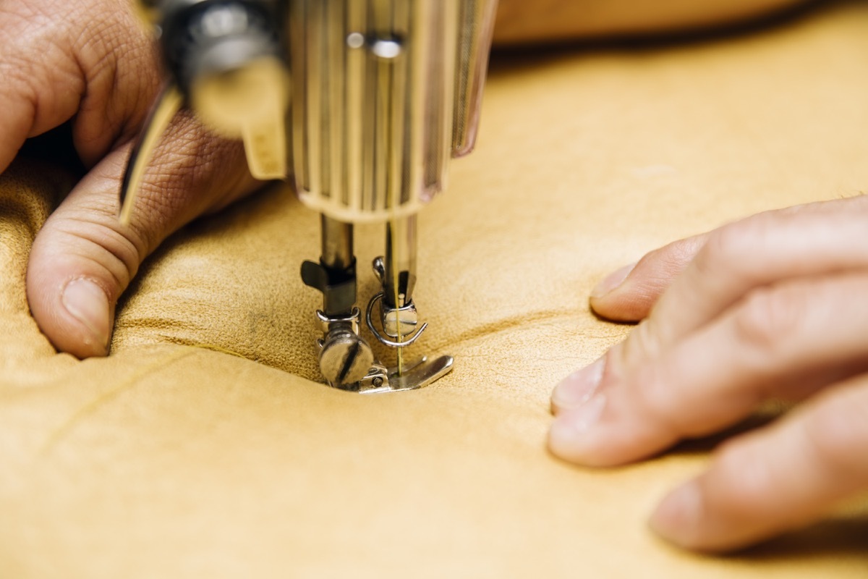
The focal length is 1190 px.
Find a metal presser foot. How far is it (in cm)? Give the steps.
Location: (346, 319)
Edge pixels: (322, 217), (400, 391)
Size in the image = √((400 - 322)² + (391 - 217)²) = 191 px
Real size ≈ 4.2 cm
Depth = focal length · real size / size in the image = 1190 · 4.2 / 191 = 26.2 cm
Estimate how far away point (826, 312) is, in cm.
21.9
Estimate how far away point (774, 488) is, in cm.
21.3
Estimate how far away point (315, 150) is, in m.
0.225
